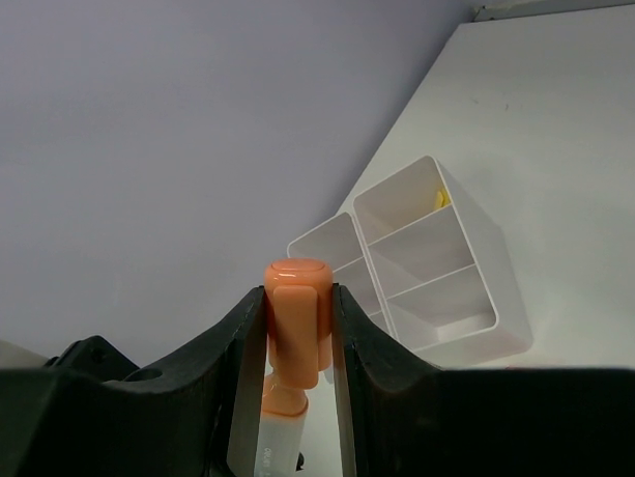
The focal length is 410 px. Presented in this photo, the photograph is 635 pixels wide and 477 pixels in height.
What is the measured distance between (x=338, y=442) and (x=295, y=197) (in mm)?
350

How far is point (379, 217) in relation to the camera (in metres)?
0.42

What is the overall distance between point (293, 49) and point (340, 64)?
0.07m

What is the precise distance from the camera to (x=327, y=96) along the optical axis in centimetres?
60.4

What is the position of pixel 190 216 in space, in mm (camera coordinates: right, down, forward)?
(-180, -31, 577)

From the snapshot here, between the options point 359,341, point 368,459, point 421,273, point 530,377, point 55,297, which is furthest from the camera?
point 55,297

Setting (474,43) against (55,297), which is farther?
(474,43)

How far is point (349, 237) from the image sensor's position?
1.437ft

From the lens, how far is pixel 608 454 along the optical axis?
0.03 m

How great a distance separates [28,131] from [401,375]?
537 millimetres

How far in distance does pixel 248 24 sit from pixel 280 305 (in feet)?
1.62

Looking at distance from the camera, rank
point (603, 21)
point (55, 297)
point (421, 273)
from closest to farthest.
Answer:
point (421, 273), point (603, 21), point (55, 297)

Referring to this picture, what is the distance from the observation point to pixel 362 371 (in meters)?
0.07

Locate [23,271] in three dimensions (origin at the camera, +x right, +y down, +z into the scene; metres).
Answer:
(-0.368, 0.041, 0.504)

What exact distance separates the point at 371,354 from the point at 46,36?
0.53m

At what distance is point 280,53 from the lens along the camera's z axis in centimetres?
55.4

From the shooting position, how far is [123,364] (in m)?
0.20

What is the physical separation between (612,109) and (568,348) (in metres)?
0.24

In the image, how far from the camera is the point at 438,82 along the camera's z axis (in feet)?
2.03

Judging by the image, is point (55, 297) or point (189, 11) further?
point (55, 297)

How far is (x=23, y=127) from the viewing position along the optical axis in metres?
0.46

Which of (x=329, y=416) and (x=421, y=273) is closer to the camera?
(x=421, y=273)

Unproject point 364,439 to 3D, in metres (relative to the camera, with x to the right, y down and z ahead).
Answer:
(0.007, 0.029, 0.058)
